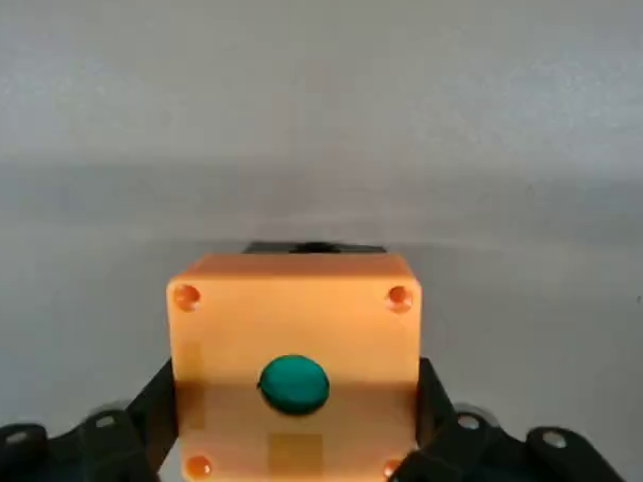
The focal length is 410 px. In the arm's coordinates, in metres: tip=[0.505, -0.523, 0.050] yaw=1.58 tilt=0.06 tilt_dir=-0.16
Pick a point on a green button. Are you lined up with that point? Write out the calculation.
Green button: pixel (293, 382)
Where the gripper would land: (302, 367)
Gap right in the image ≈ -0.001 m
Gap up in the image ≈ 0.009 m (measured in the arm's xy plane; from this camera angle, the point appears below the landing spot)
Image right, in the arm's axes = (cos(yaw), sin(yaw)) = (cos(1.58), sin(1.58)) = (-0.009, 1.000)
Image up, in the arm's axes = (-sin(yaw), cos(yaw)) = (-1.000, -0.009)
Move = gap right × image right + gap up × image up = -0.001 × (-0.009, 1.000) + 0.009 × (-1.000, -0.009) = (-0.009, -0.001) m
Target = tip + move = (0.505, -0.523) + (-0.009, -0.001) = (0.496, -0.524) m
Length of the move = √((-0.009)² + (-0.001)²) = 0.009 m
Lined up (within 0.02 m)? 0.009 < 0.02, so yes
